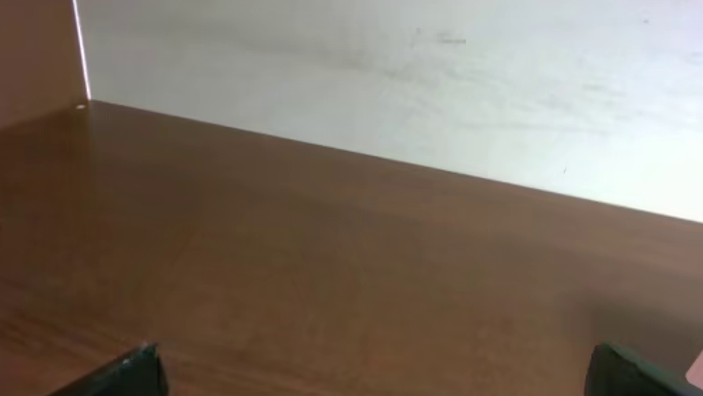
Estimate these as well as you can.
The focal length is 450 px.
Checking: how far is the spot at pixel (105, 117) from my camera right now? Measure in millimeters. Close to 661 mm.
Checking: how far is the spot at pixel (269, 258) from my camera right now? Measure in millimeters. Close to 409 mm.
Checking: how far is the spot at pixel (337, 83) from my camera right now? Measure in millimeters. Close to 613 mm.
